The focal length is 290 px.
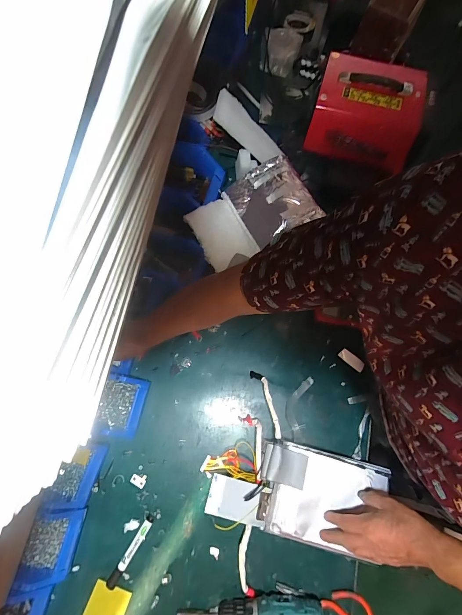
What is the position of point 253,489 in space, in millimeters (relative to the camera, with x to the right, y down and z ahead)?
(42, 345, 554)

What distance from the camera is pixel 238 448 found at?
63.6 centimetres

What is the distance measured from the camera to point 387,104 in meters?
0.752

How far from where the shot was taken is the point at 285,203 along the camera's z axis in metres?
0.714

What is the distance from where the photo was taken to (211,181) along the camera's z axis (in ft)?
2.612

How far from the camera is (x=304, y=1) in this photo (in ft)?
3.715

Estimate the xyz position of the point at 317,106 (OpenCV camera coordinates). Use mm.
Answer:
(225, -522, 759)

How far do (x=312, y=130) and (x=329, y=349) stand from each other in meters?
0.597

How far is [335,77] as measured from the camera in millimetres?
793

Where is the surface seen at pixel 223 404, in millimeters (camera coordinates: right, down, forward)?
(-17, 222, 672)

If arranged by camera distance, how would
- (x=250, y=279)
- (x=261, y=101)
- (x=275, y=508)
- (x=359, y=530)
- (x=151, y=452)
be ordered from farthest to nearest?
(x=261, y=101)
(x=151, y=452)
(x=275, y=508)
(x=359, y=530)
(x=250, y=279)

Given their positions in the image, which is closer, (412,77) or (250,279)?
(250,279)

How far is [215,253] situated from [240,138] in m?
0.306

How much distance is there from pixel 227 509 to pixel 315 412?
271 mm

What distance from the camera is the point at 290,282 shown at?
0.326 m

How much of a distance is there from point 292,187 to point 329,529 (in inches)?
29.14

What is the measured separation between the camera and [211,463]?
24.71 inches

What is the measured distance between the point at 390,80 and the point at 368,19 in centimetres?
21.0

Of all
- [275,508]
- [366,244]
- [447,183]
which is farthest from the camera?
[275,508]

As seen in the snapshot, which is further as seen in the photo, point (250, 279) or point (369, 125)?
point (369, 125)

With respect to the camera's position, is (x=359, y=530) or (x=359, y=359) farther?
(x=359, y=359)

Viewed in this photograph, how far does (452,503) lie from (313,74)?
1216 millimetres

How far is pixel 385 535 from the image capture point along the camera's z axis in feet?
1.505
